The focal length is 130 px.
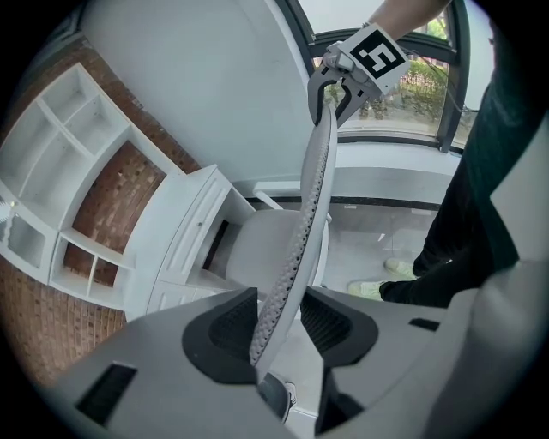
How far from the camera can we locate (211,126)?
2.362 ft

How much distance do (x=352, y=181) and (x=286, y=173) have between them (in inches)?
19.42

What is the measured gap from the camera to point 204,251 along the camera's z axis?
4.169 ft

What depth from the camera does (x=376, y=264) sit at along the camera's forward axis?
2.454 feet

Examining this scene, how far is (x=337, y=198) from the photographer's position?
3.403 ft

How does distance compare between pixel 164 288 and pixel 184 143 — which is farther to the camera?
pixel 184 143

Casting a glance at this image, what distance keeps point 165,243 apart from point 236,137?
76.2 cm

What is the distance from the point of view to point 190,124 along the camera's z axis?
0.724 meters

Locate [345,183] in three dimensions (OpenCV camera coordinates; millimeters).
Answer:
(524, -275, 880)

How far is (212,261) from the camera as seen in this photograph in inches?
52.70

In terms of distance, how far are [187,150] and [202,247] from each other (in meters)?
0.978

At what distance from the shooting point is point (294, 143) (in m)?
0.704

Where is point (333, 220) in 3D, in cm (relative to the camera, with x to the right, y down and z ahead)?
(48.1, 0.9, 101.9)

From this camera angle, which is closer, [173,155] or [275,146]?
[275,146]

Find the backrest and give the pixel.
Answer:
(304, 224)

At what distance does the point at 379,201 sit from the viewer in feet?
2.961

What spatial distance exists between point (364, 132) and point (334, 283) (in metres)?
1.145

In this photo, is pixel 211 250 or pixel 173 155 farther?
pixel 211 250
